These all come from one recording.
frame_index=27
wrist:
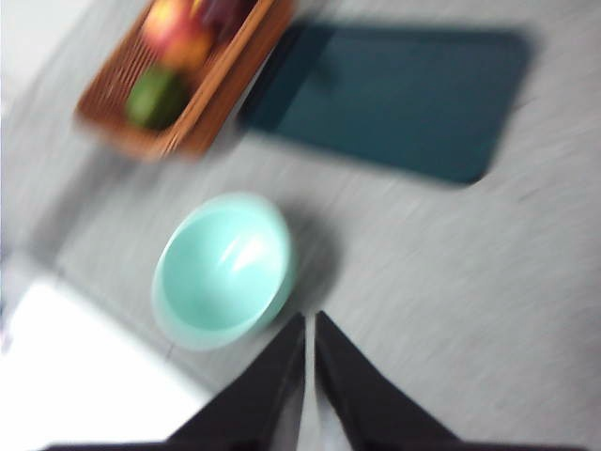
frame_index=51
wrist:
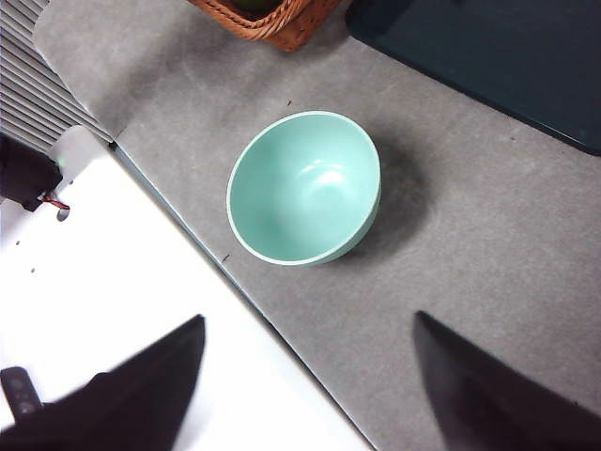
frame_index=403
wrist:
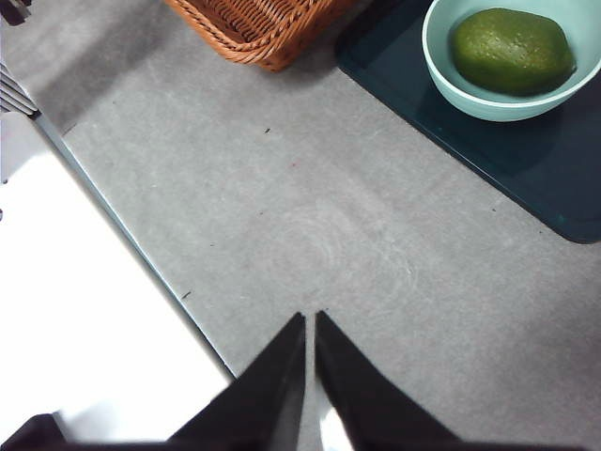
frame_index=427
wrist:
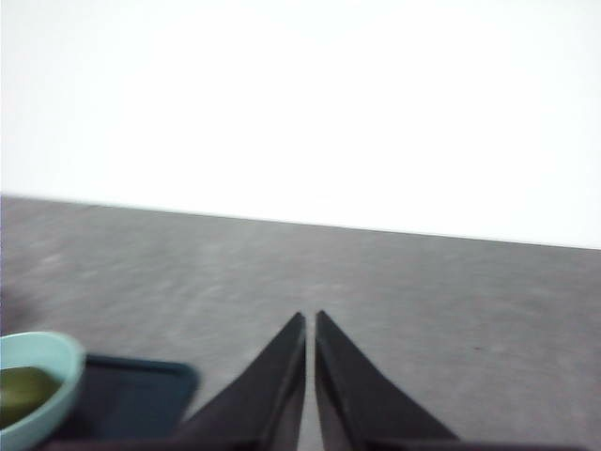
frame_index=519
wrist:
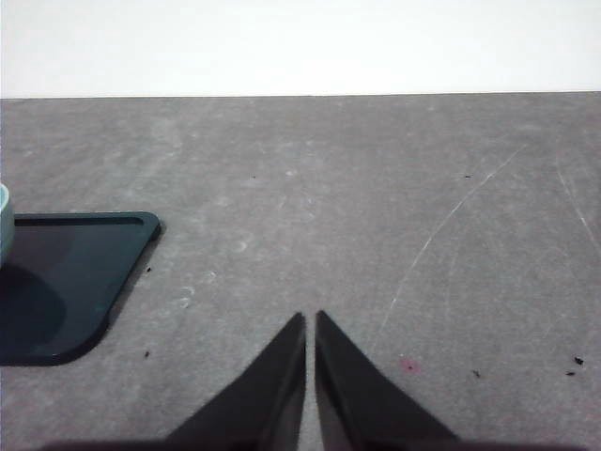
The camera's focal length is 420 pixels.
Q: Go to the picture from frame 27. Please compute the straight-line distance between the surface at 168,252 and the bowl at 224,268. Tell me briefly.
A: Straight line: 5.3 centimeters.
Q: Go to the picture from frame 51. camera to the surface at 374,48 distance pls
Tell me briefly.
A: Roughly 38.8 centimeters.
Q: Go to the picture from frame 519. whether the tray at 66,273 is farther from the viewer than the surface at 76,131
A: no
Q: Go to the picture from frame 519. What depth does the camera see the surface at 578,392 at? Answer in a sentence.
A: It's 22.9 centimeters away.
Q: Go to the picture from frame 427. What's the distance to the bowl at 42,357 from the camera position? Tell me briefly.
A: 39.3 centimeters or so.
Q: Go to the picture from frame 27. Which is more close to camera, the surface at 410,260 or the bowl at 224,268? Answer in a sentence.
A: The surface at 410,260 is nearer the lens.
